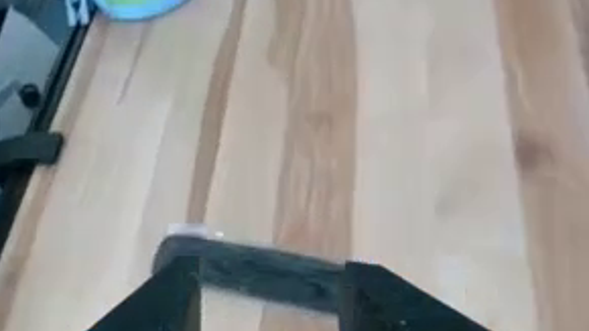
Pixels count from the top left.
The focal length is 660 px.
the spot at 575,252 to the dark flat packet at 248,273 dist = 166 millimeters
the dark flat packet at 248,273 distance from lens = 371 millimeters
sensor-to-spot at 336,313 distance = 346 millimeters
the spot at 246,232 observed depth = 390 millimeters
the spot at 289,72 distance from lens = 466 millimeters
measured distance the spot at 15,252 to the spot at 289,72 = 224 millimeters
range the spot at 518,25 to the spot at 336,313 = 228 millimeters
